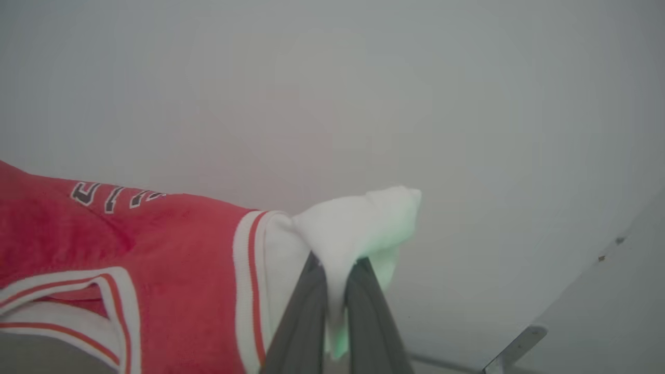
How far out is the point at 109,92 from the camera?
1.058ft

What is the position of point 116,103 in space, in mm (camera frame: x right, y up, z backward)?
(-283, 111, -330)

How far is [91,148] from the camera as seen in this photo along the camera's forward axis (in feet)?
1.230

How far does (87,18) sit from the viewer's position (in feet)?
0.917

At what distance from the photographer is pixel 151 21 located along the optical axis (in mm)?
288

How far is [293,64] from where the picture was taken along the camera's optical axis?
0.313 metres

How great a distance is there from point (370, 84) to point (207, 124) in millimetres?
229

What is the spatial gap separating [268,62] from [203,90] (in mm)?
93

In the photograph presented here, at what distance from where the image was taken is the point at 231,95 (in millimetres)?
335

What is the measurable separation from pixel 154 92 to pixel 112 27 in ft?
0.260

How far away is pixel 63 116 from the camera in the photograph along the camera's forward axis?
1.147 ft

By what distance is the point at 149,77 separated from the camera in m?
0.311

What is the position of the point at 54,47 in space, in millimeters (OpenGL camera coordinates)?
(-344, 175, -298)

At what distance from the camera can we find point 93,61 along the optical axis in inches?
11.89

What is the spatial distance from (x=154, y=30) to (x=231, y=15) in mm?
91

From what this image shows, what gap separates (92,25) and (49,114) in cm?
16.6

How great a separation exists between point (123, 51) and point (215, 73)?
10.7 centimetres

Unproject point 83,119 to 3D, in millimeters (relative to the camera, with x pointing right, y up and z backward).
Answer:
(-347, 96, -348)
